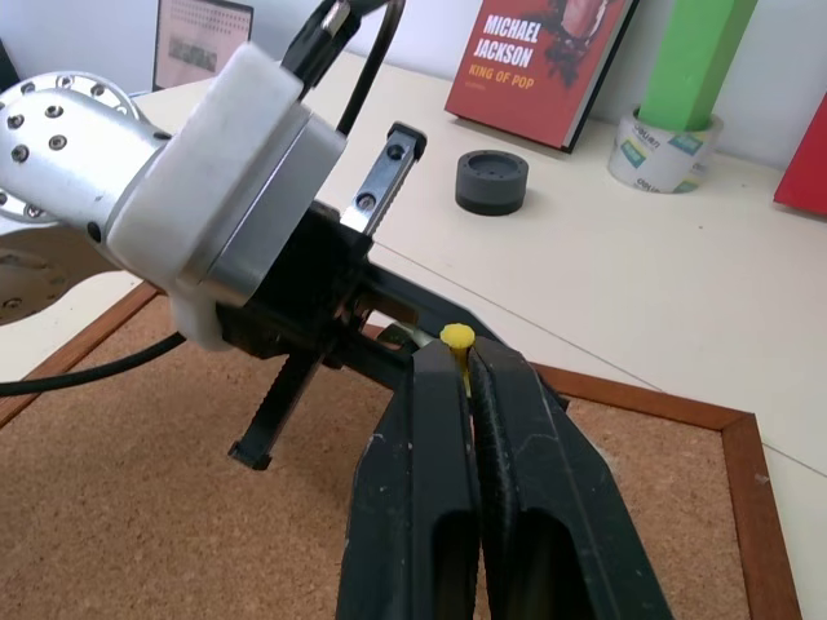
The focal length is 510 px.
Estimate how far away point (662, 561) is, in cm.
20.8
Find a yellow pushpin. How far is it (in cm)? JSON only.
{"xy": [458, 335], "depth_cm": 9.3}
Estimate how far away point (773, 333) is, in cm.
32.9
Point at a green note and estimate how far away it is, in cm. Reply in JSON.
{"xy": [704, 31], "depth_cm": 40.9}
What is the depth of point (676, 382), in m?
0.298
